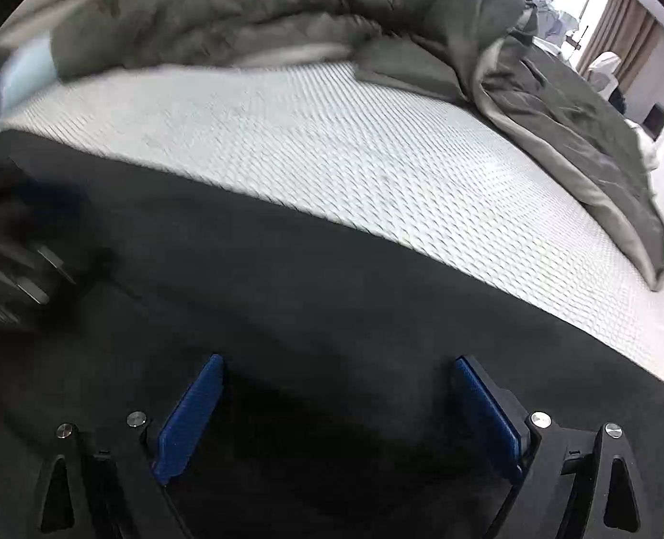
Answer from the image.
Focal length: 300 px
**Question:** Is the point at (x=238, y=327) located more distant from the camera compared to the point at (x=272, y=51)?
**Answer:** no

**Question:** How far off is the point at (x=304, y=485) from whoever took this picture? No need to be exact. Reply in plain English.
**Answer:** 0.09m or so.

**Question:** what is distance of the point at (x=482, y=410) to the camera
No need to be exact. Reply in plain English.
**Answer:** 0.09m, roughly.

**Question:** Where along the depth axis is the point at (x=502, y=107), counting from the camera? No need to be exact. Reply in plain English.
**Answer:** It's about 0.41m away.

**Question:** Work out how far the point at (x=268, y=394) is from the camera's viewpoint. No need to be exact. Reply in plain English.
**Answer:** Depth: 0.12m.

**Question:** At what distance from the camera does the point at (x=211, y=43) appear? No need to be exact. Reply in plain English.
**Answer:** Roughly 0.41m from the viewpoint.

**Question:** how far apart the point at (x=238, y=327) and the point at (x=211, y=43)
No need to be exact. Reply in plain English.
**Answer:** Approximately 0.57m.

